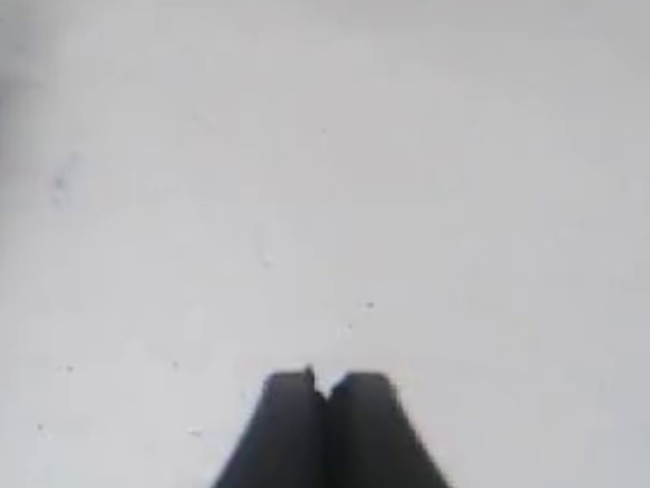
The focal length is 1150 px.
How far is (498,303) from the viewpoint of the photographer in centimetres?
23.2

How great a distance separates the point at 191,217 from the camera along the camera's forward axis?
0.23 meters

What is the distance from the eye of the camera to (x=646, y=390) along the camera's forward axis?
23.9 cm

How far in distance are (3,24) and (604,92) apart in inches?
4.55

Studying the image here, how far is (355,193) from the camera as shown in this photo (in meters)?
0.23

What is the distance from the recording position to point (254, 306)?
0.23 meters

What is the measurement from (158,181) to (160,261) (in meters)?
0.02

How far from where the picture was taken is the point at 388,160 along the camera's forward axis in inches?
8.84

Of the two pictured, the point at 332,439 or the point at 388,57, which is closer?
the point at 332,439

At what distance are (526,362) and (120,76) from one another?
99 mm

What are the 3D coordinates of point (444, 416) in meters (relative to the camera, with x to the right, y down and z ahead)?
(0.024, 0.035, 0.237)

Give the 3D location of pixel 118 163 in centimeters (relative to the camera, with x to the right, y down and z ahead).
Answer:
(-4.0, -1.6, 22.2)

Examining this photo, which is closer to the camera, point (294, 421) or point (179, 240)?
point (294, 421)

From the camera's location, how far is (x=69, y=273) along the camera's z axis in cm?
22.6

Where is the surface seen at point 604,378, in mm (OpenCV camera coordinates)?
(56, 27, 237)

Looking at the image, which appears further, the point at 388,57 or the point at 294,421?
the point at 388,57

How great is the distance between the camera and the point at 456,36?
0.22 meters

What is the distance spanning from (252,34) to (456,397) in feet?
0.27

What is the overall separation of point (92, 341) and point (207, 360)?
0.02 meters

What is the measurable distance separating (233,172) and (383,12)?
0.04 m

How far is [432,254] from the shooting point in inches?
9.02
